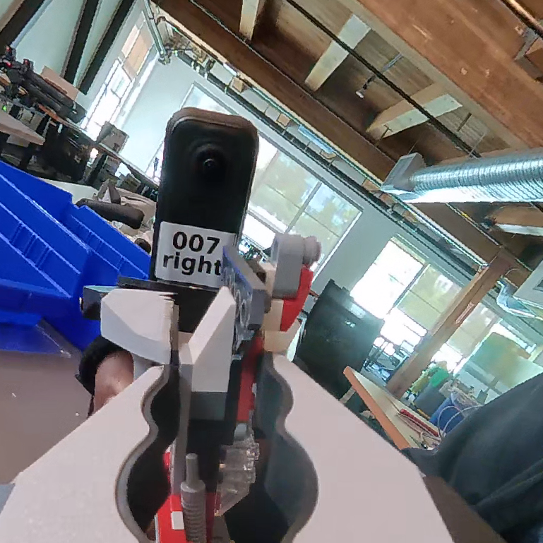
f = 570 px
Please report the distance between the lens and the point at column 71, row 467. [centimetres]
Roughly 8.8 centimetres.
How far does the point at column 441, row 450 lie from the point of view of this shot, in centimetres?
Roughly 40.5 centimetres.
Estimate the true distance between the point at column 71, row 467 and the point at column 441, row 450. [centimetres]
Roughly 36.7 centimetres.
The point at column 456, row 82 vs the point at column 1, row 263: is the first one farther from the camera? Yes or no?
Yes.
I'd like to know the distance between the point at column 456, row 82 and the point at column 1, row 263. [centimetres]
Roughly 511.4 centimetres.
